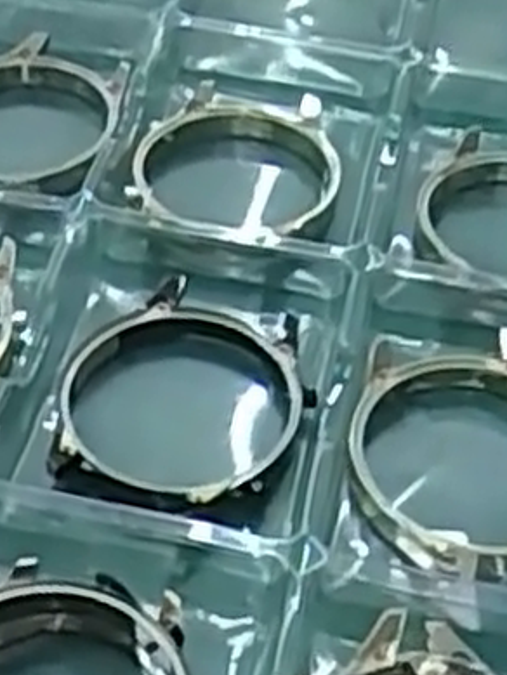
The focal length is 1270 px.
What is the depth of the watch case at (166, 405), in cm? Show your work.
Edges: (57, 397), (315, 397)
Real span: about 4.9 cm
Span in pixels = 315 - 57 = 258 px
Depth = focal length * real span / span in pixels = 1270 * 4.9 / 258 = 24.1 cm
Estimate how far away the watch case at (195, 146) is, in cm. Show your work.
Edges: (131, 164), (342, 164)
Real span: about 4.8 cm
Span in pixels = 342 - 131 = 211 px
Depth = focal length * real span / span in pixels = 1270 * 4.8 / 211 = 28.9 cm
